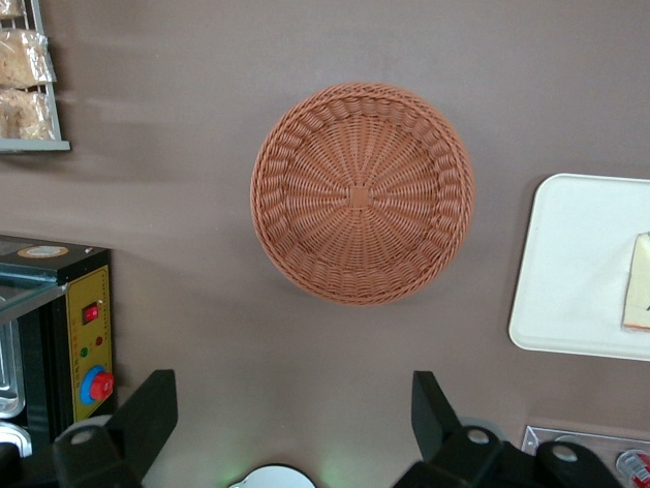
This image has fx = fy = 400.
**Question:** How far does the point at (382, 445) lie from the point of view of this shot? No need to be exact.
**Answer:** 674 millimetres

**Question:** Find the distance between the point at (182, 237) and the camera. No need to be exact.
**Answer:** 619 millimetres

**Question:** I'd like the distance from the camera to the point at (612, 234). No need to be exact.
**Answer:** 560 millimetres

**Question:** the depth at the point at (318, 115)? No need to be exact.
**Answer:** 522 millimetres

